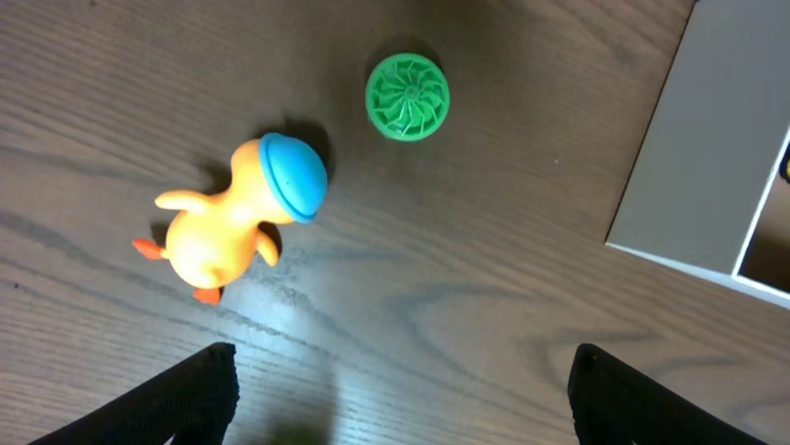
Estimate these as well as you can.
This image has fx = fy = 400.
If you had to point to where the orange duck toy isn't, would you point left or right of centre?
right
Which side of the gripper, left or right, faces away from the orange duck toy in the camera image?
right
